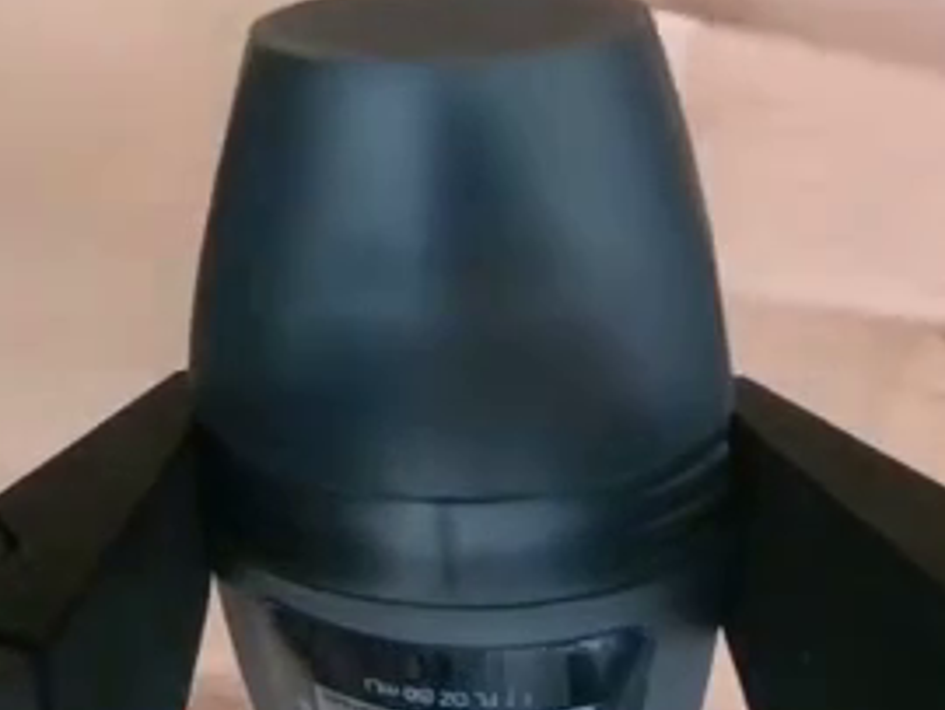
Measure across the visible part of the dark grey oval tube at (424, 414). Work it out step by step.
Physical span ≈ 4.2 cm
Endpoints: (197, 414), (726, 414)
Span in pixels = 726 − 197 = 529 px
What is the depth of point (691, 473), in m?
0.087
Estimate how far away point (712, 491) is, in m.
0.090
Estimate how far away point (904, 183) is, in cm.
20.3
